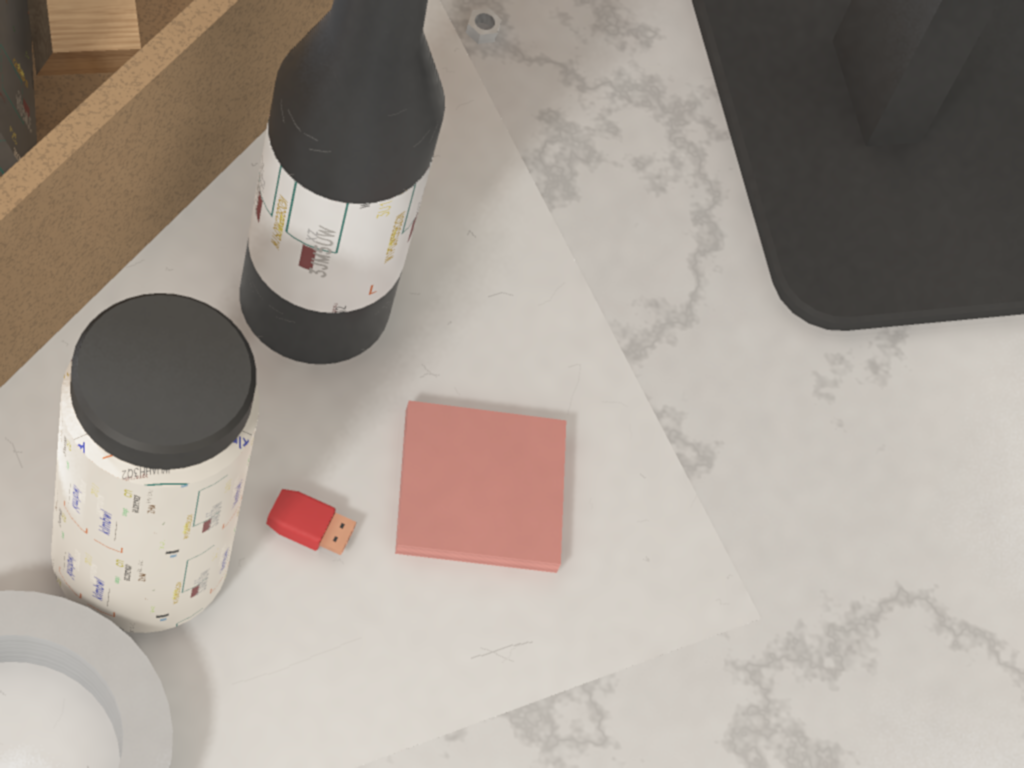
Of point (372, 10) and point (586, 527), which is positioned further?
point (586, 527)

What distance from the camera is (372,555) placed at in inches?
38.93

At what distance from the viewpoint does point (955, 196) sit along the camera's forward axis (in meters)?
1.107

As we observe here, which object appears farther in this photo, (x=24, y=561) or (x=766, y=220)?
(x=766, y=220)

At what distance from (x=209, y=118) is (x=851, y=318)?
27.1 cm

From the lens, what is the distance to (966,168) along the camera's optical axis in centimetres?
111.5

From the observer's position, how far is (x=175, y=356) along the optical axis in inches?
33.54

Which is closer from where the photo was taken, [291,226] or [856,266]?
[291,226]

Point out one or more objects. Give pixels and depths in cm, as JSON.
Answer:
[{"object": "jar", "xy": [152, 460], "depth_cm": 84.0}, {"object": "nut", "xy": [486, 19], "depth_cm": 111.7}]

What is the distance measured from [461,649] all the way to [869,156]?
28.9 cm

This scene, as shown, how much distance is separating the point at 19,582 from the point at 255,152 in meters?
0.212

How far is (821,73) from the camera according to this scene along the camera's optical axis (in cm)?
112.6

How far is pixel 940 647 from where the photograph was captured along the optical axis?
1.013 meters

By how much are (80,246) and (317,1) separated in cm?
14.0

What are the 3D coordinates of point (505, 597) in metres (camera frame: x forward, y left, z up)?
(0.990, 0.002, -0.080)

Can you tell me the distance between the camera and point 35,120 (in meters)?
1.017

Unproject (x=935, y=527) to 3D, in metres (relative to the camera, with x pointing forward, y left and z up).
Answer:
(1.039, -0.167, -0.056)

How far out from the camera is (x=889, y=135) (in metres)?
1.107
